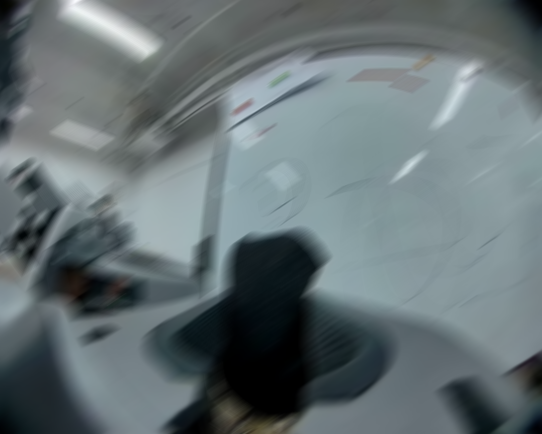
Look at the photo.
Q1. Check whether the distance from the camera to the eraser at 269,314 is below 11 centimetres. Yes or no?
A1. yes

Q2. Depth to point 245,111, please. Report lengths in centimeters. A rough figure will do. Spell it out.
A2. thirty-eight centimetres

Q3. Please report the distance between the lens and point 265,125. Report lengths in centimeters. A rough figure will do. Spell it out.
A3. thirty-four centimetres

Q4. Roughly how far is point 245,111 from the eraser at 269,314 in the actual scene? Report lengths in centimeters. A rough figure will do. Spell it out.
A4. forty-nine centimetres

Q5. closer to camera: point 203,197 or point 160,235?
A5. point 203,197

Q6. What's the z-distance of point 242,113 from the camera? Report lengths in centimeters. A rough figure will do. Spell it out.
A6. thirty-nine centimetres

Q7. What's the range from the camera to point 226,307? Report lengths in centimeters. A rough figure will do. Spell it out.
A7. ten centimetres

